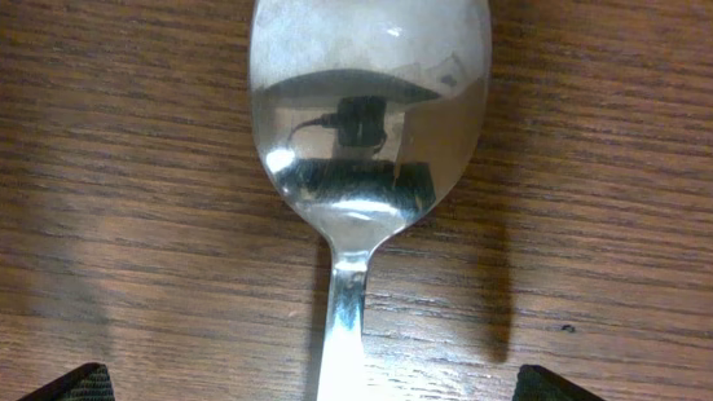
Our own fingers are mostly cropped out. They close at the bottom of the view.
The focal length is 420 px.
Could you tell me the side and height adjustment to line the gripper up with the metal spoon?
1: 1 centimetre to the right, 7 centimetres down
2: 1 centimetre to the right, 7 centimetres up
2
